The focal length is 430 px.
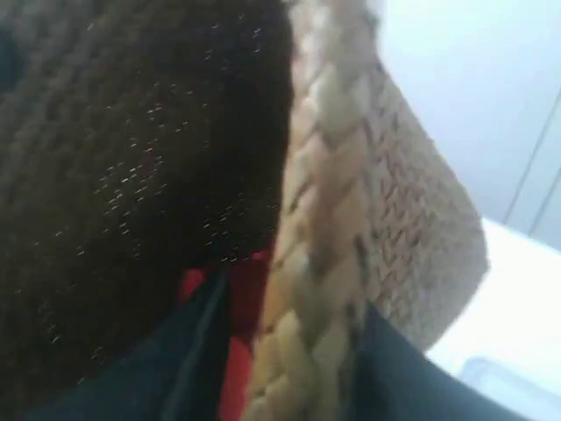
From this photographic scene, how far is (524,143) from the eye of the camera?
2.549ft

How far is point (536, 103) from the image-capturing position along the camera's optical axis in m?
0.76

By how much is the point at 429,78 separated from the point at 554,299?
0.48 meters

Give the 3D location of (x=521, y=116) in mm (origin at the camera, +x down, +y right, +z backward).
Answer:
(-134, 434, -780)

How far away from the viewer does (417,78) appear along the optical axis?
34.62 inches

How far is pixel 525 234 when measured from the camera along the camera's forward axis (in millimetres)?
632

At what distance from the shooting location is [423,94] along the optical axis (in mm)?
885

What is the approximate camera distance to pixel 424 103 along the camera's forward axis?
2.925 ft

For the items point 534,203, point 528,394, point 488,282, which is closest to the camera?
point 528,394

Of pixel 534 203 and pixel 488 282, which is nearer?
pixel 488 282

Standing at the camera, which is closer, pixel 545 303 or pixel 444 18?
pixel 545 303

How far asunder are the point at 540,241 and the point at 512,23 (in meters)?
0.37

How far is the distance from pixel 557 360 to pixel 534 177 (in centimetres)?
32.7

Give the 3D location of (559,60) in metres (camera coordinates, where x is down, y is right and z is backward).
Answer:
(-0.211, 0.454, -0.706)

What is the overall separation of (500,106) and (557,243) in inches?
11.50

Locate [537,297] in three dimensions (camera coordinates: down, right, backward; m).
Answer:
(0.135, 0.327, -0.553)

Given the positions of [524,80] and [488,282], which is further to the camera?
[524,80]

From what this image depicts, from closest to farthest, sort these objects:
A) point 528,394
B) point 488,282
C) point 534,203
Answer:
1. point 528,394
2. point 488,282
3. point 534,203

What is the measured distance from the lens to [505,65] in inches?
30.00

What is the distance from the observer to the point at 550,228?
63.8 cm

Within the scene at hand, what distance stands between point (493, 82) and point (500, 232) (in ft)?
1.00

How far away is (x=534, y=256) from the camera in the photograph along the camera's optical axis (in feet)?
1.97

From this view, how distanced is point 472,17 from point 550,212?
1.176ft
